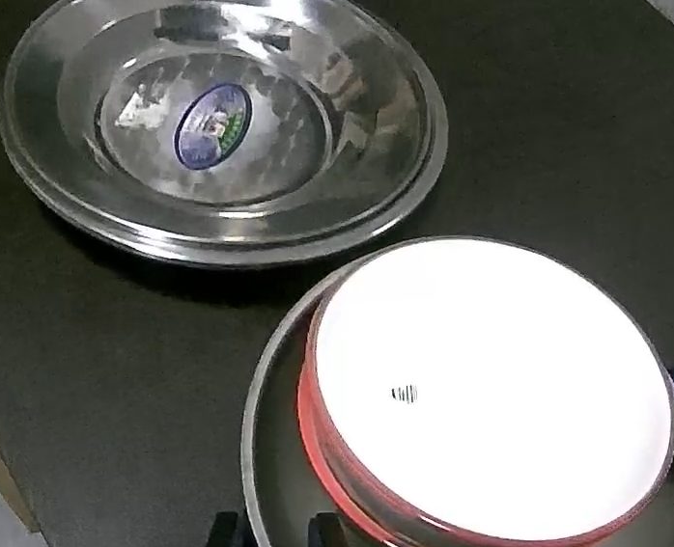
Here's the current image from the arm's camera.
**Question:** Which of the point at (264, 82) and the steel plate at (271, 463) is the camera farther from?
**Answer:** point at (264, 82)

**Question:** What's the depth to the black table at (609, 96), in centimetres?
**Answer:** 37.3

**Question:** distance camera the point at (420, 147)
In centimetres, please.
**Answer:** 26.6

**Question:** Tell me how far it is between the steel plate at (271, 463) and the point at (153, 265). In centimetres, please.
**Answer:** 10.9

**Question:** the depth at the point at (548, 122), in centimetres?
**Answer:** 34.4

